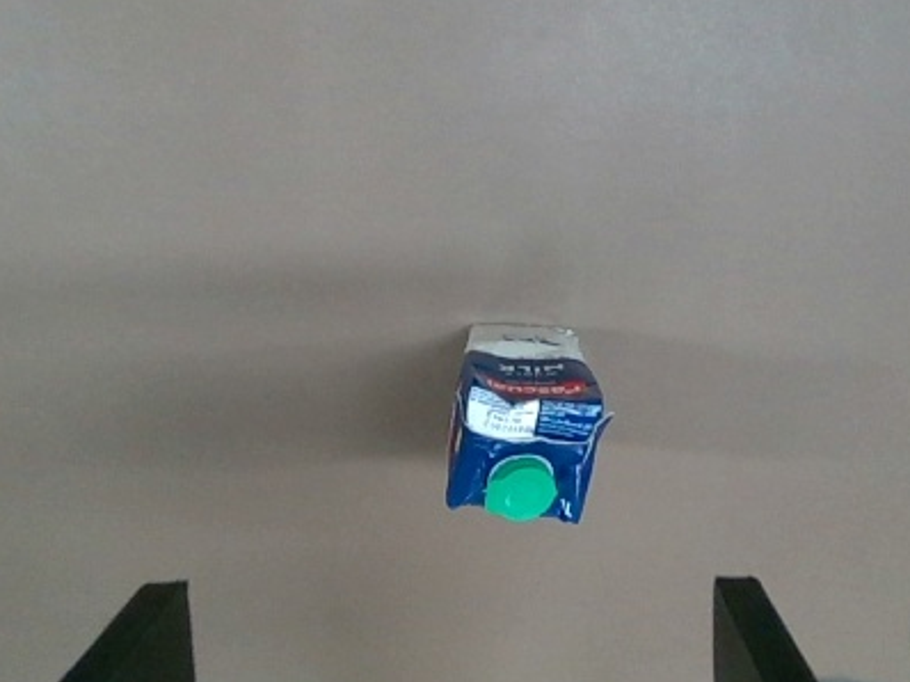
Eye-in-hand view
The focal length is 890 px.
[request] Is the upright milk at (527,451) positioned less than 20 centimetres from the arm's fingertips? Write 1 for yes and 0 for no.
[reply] 0
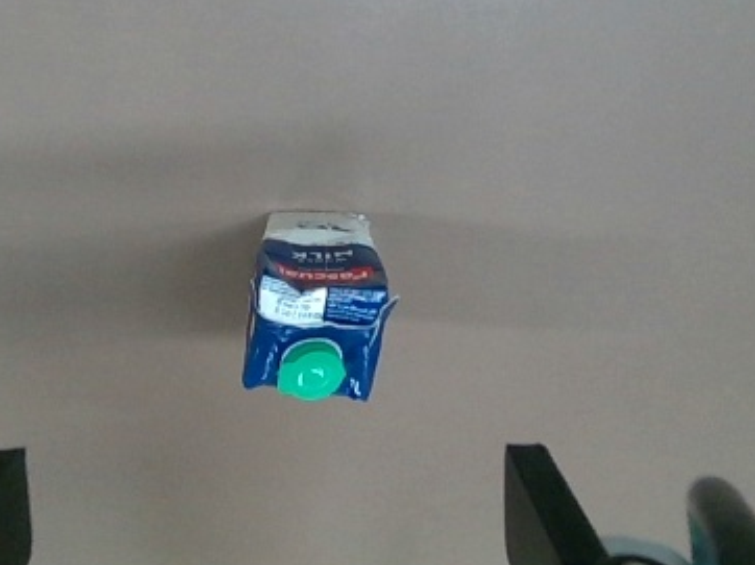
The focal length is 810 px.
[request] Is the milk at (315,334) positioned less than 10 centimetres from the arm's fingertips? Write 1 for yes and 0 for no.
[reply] 0
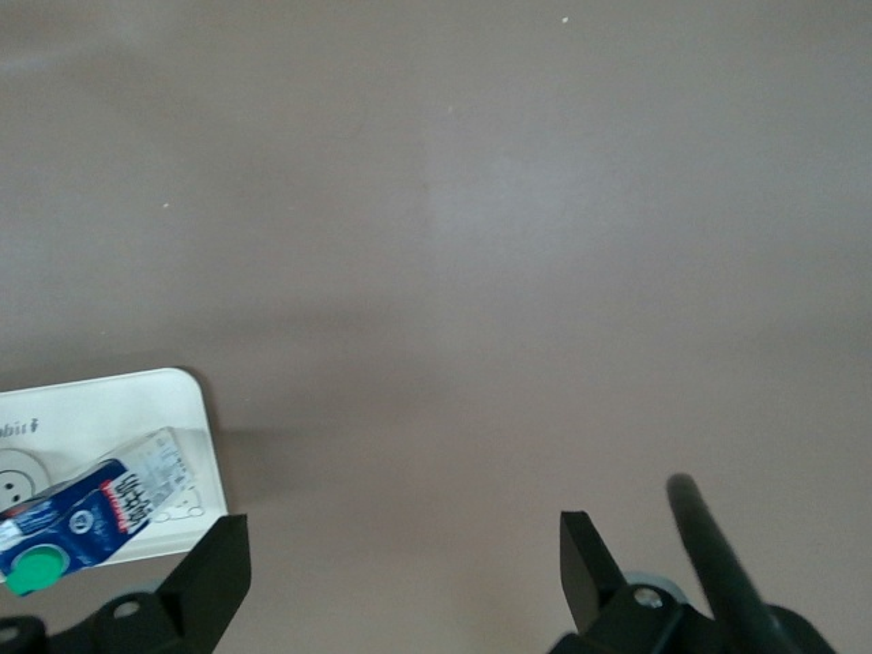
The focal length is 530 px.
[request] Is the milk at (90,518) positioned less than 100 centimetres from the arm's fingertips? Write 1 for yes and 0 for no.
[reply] 1
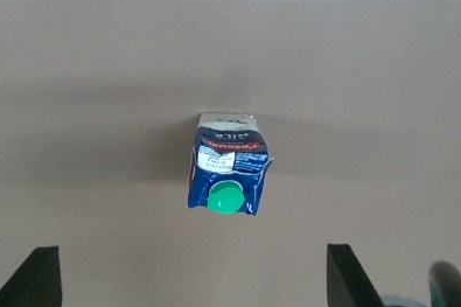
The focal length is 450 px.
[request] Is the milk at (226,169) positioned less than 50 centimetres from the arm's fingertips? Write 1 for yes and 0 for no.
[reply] 1
